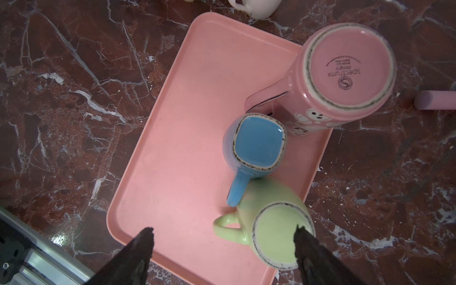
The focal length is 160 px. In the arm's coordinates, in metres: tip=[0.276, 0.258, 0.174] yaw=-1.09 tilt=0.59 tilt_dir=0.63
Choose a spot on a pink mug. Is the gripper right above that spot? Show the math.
Pink mug: at (348, 66)
Going straight down, the gripper lands at: (228, 198)
Error right in the image ≈ 0.111 m
Error up in the image ≈ 0.120 m
Image right, in the arm's axes = (cos(yaw), sin(yaw)) = (cos(-1.09), sin(-1.09)) = (0.462, -0.887)
Image up, in the arm's axes = (-sin(yaw), cos(yaw)) = (0.887, 0.462)
Move = error right × image right + error up × image up = 0.111 × (0.462, -0.887) + 0.120 × (0.887, 0.462) = (0.158, -0.043) m
New position = tip + move = (0.276, 0.258) + (0.158, -0.043) = (0.434, 0.215) m
Distance to move = √(0.158² + (-0.043)²) = 0.164 m
Lined up (within 0.02 m)? 0.164 ≥ 0.02, so no
